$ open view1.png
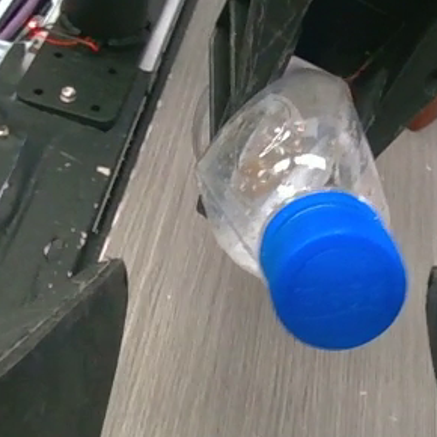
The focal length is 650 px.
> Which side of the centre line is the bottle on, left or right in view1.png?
right
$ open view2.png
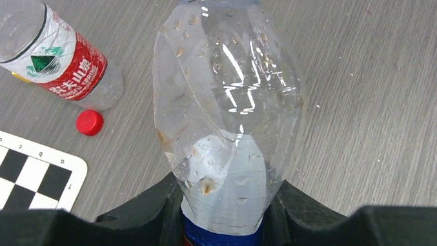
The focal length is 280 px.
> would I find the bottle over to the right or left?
left
